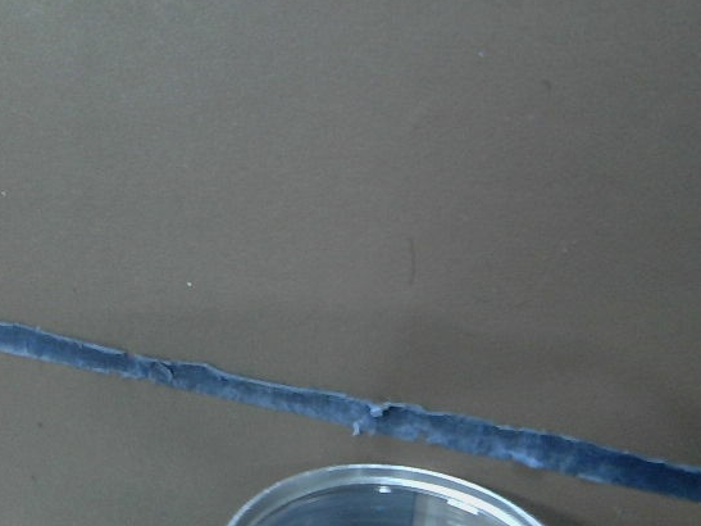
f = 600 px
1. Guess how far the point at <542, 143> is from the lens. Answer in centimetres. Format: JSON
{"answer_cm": 13.7}
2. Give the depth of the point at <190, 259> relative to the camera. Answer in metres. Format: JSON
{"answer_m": 0.159}
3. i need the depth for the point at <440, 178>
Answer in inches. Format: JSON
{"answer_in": 5.6}
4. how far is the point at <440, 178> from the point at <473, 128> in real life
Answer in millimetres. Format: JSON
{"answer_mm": 14}
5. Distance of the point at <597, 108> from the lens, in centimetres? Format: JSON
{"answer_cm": 13.4}
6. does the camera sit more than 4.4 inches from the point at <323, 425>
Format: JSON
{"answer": true}
